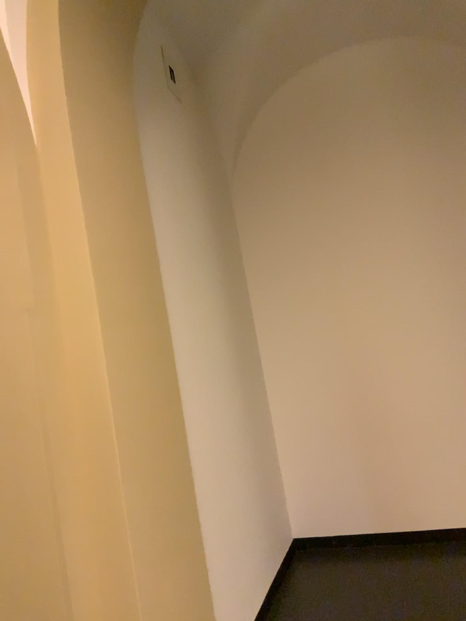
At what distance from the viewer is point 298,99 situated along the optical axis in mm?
4141

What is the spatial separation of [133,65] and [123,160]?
500 millimetres

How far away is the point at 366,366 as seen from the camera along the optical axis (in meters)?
3.88

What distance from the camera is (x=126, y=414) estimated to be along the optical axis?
1697 mm

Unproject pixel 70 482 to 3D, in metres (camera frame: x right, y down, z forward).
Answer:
(-0.49, 0.54, 1.56)

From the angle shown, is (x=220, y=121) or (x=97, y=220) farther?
(x=220, y=121)

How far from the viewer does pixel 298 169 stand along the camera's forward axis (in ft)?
13.5

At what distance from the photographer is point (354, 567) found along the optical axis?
3443 mm

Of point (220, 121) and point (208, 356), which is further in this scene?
point (220, 121)

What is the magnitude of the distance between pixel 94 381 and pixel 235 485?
166 cm

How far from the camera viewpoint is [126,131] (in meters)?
2.16

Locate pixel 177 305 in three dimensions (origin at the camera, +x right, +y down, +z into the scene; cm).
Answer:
(-28, 1, 265)

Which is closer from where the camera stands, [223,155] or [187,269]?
[187,269]

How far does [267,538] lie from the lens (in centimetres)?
339

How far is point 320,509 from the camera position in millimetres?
3904

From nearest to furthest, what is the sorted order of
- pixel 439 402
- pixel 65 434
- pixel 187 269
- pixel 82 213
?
pixel 65 434 → pixel 82 213 → pixel 187 269 → pixel 439 402

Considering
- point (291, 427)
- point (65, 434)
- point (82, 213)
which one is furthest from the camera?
point (291, 427)

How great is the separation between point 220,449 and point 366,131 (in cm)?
262

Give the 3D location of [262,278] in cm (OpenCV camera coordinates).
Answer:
(24, -20, 413)

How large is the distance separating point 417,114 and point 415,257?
1068mm

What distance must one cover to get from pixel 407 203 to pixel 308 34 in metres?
1.46

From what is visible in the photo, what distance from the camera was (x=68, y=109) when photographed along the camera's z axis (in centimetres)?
176

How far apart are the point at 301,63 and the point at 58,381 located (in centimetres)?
347
